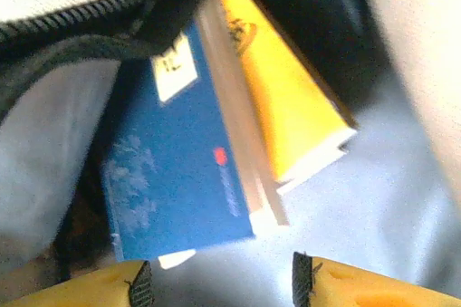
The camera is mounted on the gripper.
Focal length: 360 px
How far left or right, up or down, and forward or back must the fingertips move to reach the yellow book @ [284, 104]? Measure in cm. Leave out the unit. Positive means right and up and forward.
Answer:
(3, 2, 9)
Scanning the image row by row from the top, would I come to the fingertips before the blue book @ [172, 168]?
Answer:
no
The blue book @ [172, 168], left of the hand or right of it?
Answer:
left
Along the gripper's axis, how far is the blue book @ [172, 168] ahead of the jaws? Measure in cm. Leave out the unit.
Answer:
10
